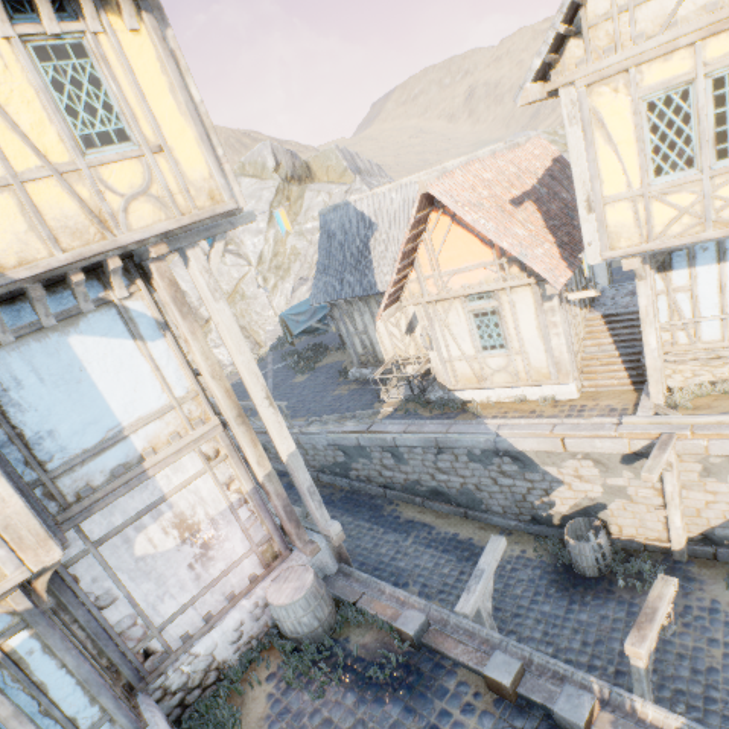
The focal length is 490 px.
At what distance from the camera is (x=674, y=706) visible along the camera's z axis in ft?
26.3

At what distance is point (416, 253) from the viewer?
13.3 m

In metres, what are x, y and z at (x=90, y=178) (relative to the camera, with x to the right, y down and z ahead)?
(-3.45, -2.31, 6.62)

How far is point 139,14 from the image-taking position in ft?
23.4

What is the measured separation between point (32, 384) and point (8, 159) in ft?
8.86

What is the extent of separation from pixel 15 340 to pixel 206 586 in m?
4.70

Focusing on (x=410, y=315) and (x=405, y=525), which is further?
(x=410, y=315)

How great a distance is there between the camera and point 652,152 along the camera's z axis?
809cm

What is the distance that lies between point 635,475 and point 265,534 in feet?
27.1

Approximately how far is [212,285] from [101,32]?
132 inches

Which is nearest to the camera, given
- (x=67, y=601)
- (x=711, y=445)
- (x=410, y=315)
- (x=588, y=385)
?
(x=67, y=601)

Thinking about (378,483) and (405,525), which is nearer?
(405,525)

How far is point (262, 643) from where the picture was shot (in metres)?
8.42

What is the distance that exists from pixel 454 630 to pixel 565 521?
6.28m

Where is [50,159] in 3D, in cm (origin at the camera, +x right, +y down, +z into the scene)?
(-378, -245, 638)

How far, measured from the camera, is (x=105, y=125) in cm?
680

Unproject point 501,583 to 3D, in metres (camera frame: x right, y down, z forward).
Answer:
(3.51, 5.61, 11.77)

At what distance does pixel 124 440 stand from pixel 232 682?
458 centimetres

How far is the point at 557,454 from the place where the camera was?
455 inches

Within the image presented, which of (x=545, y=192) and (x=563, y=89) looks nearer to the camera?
(x=563, y=89)

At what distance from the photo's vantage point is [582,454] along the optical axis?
11.2 meters

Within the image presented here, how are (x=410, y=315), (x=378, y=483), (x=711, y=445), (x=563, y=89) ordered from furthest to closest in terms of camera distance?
1. (x=410, y=315)
2. (x=378, y=483)
3. (x=711, y=445)
4. (x=563, y=89)

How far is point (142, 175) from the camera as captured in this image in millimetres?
7079
